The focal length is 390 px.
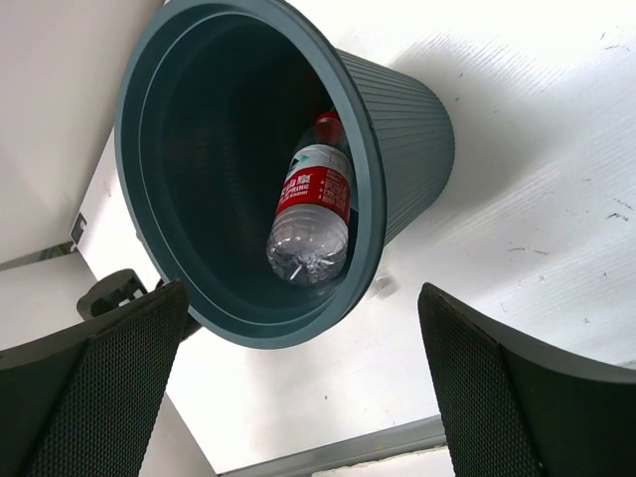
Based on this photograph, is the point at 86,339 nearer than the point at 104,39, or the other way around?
the point at 86,339

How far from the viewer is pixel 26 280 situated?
3.080ft

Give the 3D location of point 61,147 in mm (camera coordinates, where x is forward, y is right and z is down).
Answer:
(703, -470, -177)

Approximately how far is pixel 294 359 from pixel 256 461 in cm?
32.6

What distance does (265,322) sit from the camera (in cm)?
28.0

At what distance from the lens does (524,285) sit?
1.297 ft

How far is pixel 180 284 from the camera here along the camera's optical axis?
0.142 m

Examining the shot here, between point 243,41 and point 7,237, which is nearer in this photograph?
point 243,41

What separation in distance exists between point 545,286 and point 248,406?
23.03 inches

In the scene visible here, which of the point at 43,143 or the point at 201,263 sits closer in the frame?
the point at 201,263

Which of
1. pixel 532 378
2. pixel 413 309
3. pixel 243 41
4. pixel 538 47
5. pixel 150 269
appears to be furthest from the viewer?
pixel 150 269

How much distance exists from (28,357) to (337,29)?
0.444m

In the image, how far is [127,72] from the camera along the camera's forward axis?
0.871ft

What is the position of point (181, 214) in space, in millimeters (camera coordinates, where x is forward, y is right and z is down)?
(341, -120, -27)

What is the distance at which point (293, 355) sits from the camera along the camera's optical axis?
631 millimetres

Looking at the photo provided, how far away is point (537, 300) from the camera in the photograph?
1.286 feet

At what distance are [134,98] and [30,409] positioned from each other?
0.266 meters

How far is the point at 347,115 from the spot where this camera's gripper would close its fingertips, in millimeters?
91

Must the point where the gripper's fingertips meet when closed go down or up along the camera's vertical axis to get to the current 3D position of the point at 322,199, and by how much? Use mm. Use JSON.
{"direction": "up", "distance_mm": 51}

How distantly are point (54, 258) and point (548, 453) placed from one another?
118.5cm

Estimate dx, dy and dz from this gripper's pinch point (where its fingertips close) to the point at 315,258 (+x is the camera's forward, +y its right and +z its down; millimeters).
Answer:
(147, 4, -6)

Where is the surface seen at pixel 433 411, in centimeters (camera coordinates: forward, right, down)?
(50.7, 15.1, 22.0)

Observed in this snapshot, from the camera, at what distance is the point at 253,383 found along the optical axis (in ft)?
2.359

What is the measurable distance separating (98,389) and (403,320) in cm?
43.7

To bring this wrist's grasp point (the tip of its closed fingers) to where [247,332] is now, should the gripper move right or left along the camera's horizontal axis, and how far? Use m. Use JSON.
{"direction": "left", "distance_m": 0.044}

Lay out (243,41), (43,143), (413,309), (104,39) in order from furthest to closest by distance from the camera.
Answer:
(43,143) > (104,39) > (413,309) > (243,41)

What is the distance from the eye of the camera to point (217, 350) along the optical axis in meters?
0.756
